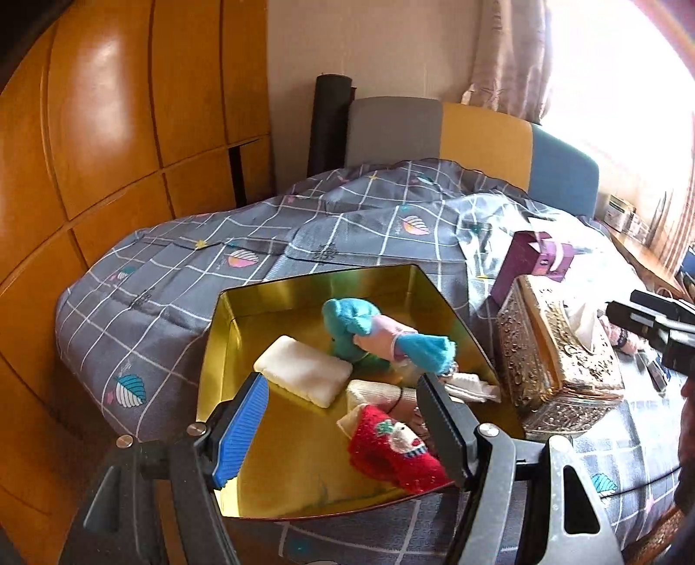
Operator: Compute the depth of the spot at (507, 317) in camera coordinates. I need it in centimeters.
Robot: Around 27.8 centimeters
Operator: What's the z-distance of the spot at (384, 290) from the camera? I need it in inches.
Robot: Around 15.1 inches
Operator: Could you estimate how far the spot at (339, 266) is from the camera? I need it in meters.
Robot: Around 0.458 meters
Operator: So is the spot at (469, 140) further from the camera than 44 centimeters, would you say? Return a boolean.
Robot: True
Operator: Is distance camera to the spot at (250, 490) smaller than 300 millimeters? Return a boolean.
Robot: True
